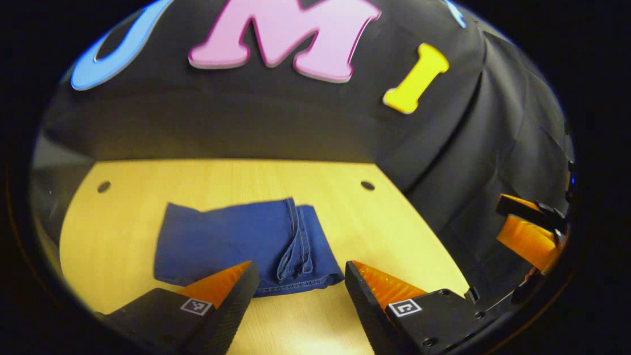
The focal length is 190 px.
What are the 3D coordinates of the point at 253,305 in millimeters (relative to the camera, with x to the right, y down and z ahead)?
(-103, 246, 225)

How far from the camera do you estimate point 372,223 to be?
1.607 feet

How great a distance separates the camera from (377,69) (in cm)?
38.5

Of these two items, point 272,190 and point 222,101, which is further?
point 272,190

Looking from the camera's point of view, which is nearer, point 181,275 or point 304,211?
point 181,275

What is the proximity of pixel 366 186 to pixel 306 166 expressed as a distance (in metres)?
0.229

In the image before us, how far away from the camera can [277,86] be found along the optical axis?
357mm

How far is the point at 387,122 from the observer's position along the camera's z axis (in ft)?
1.888

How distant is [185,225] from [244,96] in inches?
13.48

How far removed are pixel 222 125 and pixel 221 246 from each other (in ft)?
1.041

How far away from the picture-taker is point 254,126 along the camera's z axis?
0.438 meters

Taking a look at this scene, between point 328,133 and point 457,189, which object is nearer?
point 328,133

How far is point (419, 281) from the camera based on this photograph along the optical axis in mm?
341

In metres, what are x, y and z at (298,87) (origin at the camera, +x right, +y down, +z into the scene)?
(-0.037, -0.235, 0.377)

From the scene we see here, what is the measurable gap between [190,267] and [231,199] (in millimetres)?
224

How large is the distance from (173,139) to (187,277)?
1.249 feet

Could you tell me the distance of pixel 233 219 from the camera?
36.2 cm

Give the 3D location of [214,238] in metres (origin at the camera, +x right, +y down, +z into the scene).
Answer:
(-0.201, 0.136, 0.308)

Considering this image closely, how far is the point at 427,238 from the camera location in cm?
49.1

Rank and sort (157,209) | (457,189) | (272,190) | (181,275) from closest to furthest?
(181,275) → (157,209) → (272,190) → (457,189)

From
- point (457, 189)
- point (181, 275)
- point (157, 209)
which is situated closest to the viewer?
point (181, 275)

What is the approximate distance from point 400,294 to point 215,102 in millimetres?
457

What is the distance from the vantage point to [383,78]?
41.5cm
